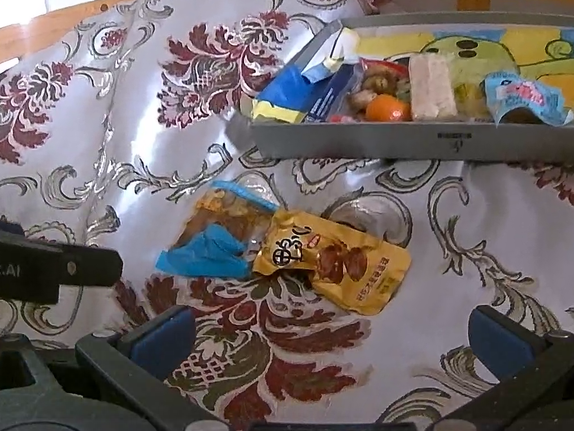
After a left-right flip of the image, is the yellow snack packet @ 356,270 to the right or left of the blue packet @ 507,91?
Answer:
Right
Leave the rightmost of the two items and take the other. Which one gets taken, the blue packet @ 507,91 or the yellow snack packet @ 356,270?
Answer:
The yellow snack packet
